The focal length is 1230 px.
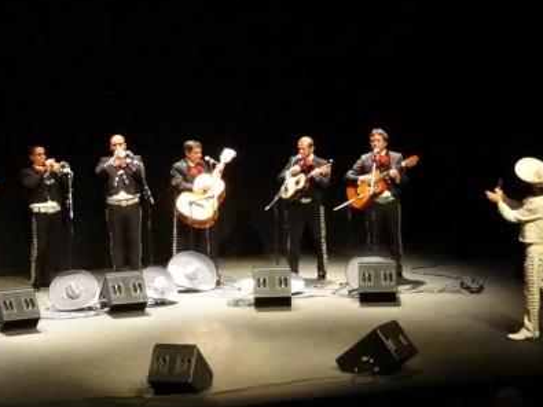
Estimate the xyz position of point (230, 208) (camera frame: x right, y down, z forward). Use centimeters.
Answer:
(-55, 6, 1646)

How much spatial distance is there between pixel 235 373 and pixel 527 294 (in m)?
2.93

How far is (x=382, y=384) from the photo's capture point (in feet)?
33.3

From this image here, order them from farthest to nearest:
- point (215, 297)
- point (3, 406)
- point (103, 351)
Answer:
point (215, 297) → point (103, 351) → point (3, 406)

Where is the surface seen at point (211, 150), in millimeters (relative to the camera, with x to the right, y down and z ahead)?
(-782, -685, 15887)

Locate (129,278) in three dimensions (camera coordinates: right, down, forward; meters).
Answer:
(-1.50, 0.80, 12.98)

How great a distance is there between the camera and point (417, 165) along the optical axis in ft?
55.0

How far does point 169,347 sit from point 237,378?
2.62 feet

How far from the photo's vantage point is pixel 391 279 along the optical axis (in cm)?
1327

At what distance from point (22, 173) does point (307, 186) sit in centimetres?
328

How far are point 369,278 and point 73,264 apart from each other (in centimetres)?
445

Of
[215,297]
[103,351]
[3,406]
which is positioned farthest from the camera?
[215,297]

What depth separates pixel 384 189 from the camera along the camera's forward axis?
14.0 metres

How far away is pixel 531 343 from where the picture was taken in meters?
11.5

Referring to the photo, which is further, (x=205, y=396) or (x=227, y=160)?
(x=227, y=160)

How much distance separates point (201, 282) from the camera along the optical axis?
14.1 meters

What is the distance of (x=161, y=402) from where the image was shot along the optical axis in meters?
9.76

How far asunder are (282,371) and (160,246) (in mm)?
5659

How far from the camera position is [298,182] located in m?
14.2

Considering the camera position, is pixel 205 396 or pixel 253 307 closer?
pixel 205 396

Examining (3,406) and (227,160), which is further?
(227,160)

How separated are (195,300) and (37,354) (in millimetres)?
2762

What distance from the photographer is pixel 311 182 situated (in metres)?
14.3
